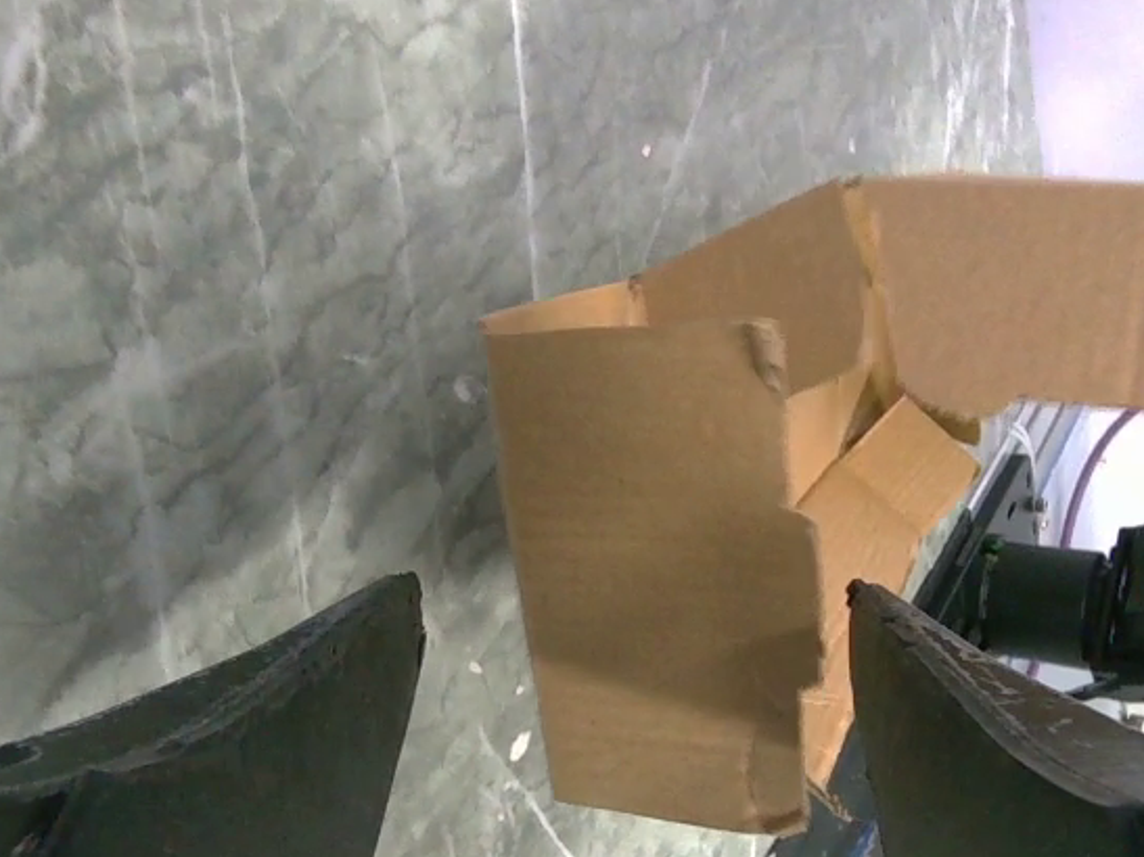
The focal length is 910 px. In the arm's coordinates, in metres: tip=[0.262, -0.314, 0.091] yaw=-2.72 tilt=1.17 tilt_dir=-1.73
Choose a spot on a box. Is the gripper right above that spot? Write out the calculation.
Box: at (741, 396)
Where the gripper would land: (591, 591)
Error right in the image ≈ 0.001 m
Error up in the image ≈ 0.032 m
Image right, in the arm's axes = (cos(yaw), sin(yaw)) = (cos(-2.72), sin(-2.72)) = (-0.912, -0.409)
Image up, in the arm's axes = (-sin(yaw), cos(yaw)) = (0.409, -0.912)
Move = error right × image right + error up × image up = 0.001 × (-0.912, -0.409) + 0.032 × (0.409, -0.912) = (0.012, -0.030) m
New position = tip + move = (0.262, -0.314) + (0.012, -0.030) = (0.274, -0.344) m
Length of the move = √(0.012² + (-0.030)²) = 0.032 m
Lined up (within 0.02 m)? 0.032 ≥ 0.02, so no
